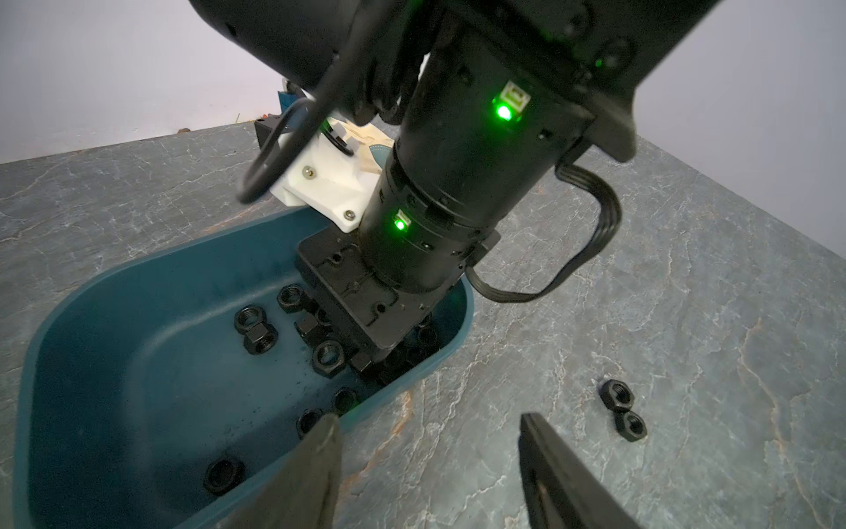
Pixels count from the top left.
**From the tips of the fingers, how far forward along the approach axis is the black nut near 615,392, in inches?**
Roughly 4.5 in

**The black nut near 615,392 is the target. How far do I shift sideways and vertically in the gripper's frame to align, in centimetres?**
15.9 cm to the right; 11.7 cm down

